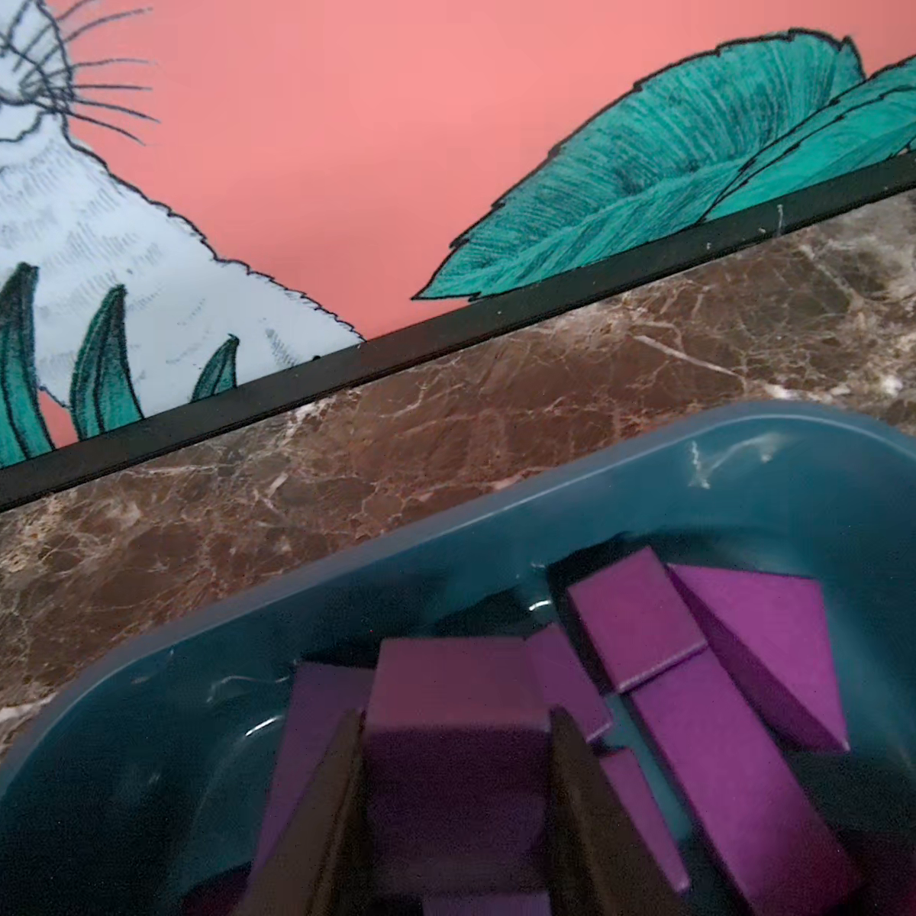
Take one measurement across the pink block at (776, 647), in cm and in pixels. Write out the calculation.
True size ≈ 2.9 cm
Edge pixels: (730, 673), (826, 620)
Apparent size = √((826 − 730)² + (673 − 620)²) = 110 px
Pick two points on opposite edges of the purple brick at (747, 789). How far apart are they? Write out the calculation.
True size ≈ 2.8 cm
Edge pixels: (697, 821), (785, 765)
Apparent size = √((785 − 697)² + (821 − 765)²) = 104 px
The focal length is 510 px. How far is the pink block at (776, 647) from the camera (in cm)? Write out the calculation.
Distance = focal length × true size / apparent size = 510 × 2.9 / 110 = 13.4 cm
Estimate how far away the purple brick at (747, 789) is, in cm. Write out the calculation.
Distance = focal length × true size / apparent size = 510 × 2.8 / 104 = 13.7 cm
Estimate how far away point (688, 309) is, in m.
0.23
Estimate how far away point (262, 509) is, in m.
0.21
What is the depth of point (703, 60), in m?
0.22
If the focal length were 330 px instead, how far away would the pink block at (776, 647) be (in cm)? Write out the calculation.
Distance = focal length × true size / apparent size = 330 × 2.9 / 110 = 8.7 cm
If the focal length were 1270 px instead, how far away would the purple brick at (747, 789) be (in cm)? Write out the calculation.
Distance = focal length × true size / apparent size = 1270 × 2.8 / 104 = 34.2 cm
